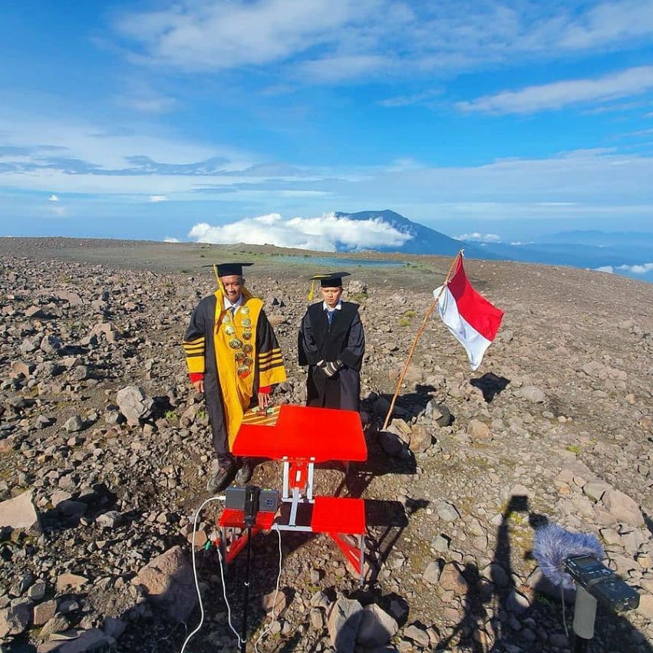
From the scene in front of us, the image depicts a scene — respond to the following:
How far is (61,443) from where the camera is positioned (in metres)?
5.04

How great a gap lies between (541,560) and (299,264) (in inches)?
817

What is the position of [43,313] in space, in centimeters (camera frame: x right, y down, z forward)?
(-597, -27, 970)

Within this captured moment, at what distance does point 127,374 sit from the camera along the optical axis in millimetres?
7117

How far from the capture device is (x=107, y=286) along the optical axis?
1438 cm

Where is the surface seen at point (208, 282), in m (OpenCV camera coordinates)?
(-4.29, -1.58, 16.95)

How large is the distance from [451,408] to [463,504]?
6.50ft

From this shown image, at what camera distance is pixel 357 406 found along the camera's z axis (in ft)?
17.9

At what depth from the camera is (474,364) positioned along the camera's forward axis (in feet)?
18.8

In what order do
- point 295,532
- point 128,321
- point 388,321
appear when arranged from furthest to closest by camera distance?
point 388,321, point 128,321, point 295,532

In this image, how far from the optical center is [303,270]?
21150 millimetres

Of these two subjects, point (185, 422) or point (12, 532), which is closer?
point (12, 532)

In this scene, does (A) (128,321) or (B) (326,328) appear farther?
(A) (128,321)

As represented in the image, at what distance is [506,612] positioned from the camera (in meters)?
3.53

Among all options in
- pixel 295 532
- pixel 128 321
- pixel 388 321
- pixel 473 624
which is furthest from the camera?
pixel 388 321

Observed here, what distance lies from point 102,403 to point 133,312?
539 centimetres

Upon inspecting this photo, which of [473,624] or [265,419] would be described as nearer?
[473,624]

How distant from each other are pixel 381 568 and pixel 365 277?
16343 millimetres

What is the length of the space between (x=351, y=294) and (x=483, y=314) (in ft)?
32.1

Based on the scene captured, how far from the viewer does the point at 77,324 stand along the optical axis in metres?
9.40

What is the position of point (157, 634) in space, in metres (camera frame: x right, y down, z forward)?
(-1.10, 2.01, 3.02)

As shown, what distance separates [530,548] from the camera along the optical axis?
166 inches

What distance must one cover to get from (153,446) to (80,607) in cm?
218
